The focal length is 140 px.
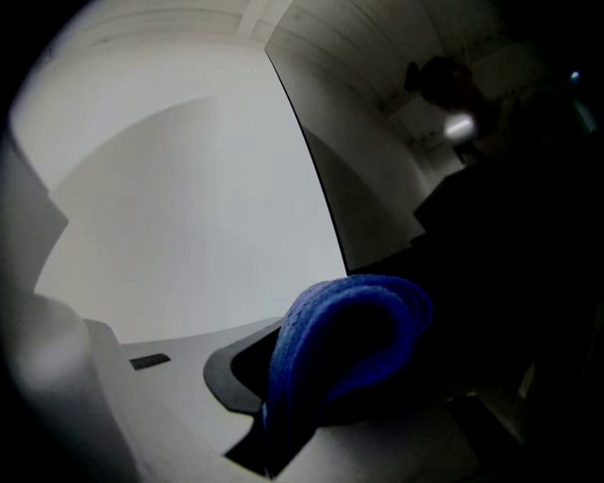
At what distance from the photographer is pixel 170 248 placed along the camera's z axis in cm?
13.5

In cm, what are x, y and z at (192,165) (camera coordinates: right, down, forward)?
(-16.2, -11.4, 16.3)

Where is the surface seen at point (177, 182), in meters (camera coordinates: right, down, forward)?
(-0.171, -0.082, 0.148)

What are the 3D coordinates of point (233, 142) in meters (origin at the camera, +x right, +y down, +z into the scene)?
(-0.120, -0.172, 0.202)

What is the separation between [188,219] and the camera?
152mm

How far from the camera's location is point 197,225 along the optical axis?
158 millimetres

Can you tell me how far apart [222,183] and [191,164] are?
2.30 inches

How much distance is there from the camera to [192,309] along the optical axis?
0.457ft

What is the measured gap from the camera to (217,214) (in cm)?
17.3

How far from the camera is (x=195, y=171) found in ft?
0.541

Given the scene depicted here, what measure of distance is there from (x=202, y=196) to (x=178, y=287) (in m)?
0.121

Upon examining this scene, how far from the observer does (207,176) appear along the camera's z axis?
17.3 cm

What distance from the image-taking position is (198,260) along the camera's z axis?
0.501 ft

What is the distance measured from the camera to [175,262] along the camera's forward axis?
0.136 metres
